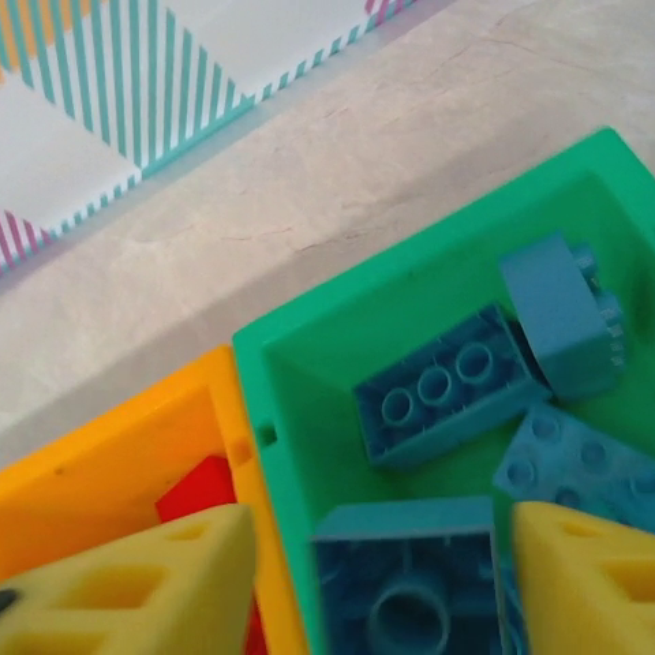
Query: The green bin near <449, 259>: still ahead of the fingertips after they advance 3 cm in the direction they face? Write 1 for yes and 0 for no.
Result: 1
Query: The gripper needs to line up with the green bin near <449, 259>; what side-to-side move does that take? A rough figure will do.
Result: 2 cm to the right or so.
